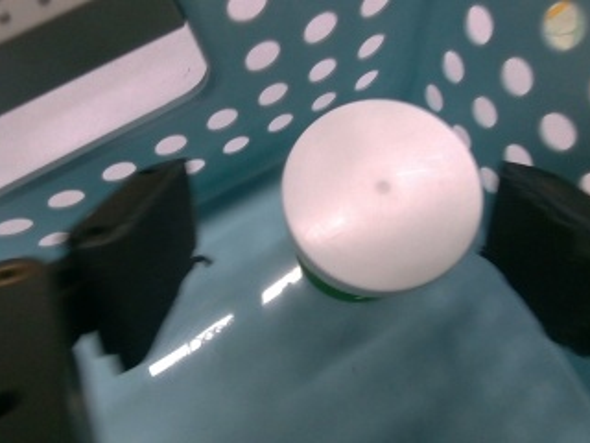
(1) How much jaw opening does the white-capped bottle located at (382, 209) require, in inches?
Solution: 1.6 in.
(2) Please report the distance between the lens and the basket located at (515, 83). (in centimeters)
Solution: 9.0 cm.
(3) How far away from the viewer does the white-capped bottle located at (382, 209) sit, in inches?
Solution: 3.1 in.
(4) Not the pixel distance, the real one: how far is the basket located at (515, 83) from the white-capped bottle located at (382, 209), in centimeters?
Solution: 4.4 cm.
